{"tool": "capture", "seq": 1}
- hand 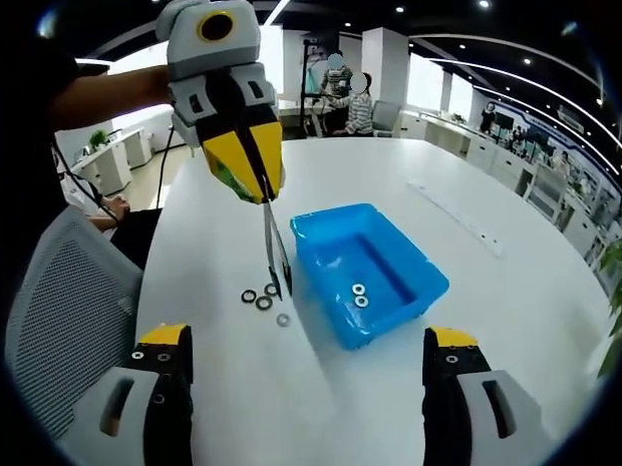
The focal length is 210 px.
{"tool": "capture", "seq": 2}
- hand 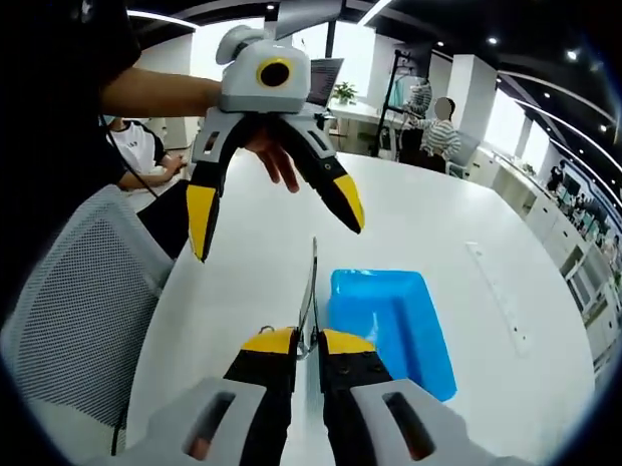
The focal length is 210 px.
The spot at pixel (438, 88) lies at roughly 2857 mm from the camera.
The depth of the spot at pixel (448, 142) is 1662 mm.
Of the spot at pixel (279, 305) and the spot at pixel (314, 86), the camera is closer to the spot at pixel (279, 305).
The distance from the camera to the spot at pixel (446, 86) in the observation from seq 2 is 2786 mm.
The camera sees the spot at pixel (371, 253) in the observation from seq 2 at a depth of 345 mm.
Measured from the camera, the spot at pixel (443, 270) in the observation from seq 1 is 265 mm away.
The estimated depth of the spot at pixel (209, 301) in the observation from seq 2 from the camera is 242 mm.
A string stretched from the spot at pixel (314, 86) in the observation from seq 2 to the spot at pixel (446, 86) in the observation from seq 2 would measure 4069 mm.
